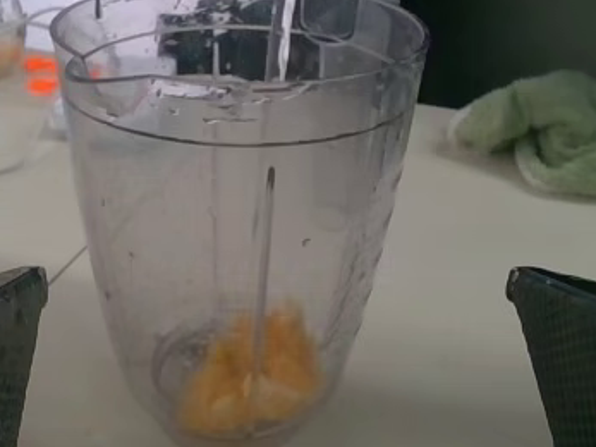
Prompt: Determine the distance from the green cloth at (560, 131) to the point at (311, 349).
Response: The distance is about 35.9 centimeters.

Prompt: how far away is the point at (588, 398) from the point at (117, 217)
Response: Around 16.3 centimeters, point to point.

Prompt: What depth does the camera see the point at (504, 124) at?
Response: About 56.3 centimeters.

